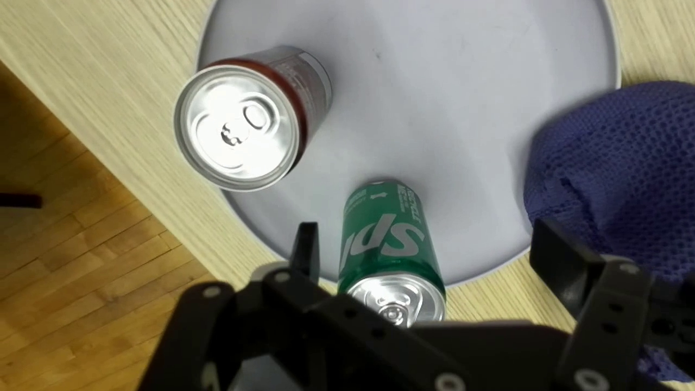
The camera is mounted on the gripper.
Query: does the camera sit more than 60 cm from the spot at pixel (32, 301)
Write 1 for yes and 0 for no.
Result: 1
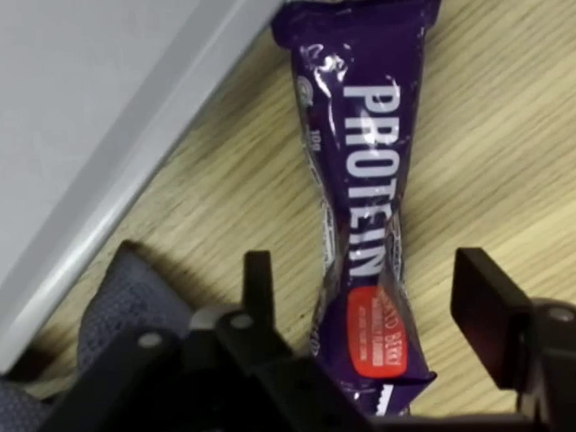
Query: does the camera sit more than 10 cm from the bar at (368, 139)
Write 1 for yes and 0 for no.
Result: 1
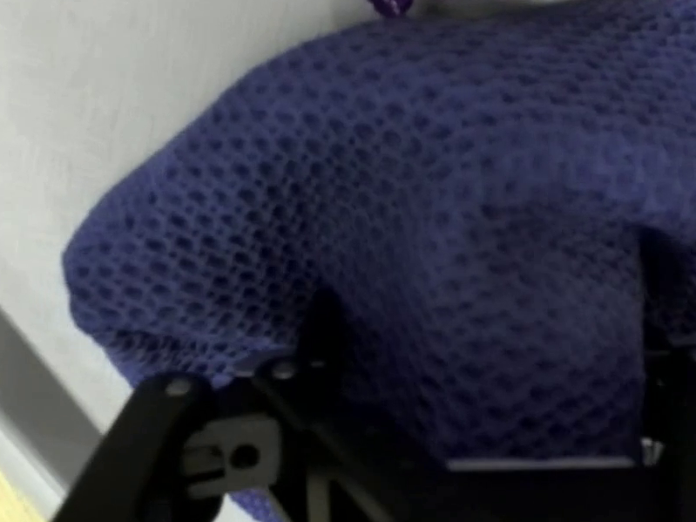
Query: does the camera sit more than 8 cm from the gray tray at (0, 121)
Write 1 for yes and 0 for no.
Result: 1
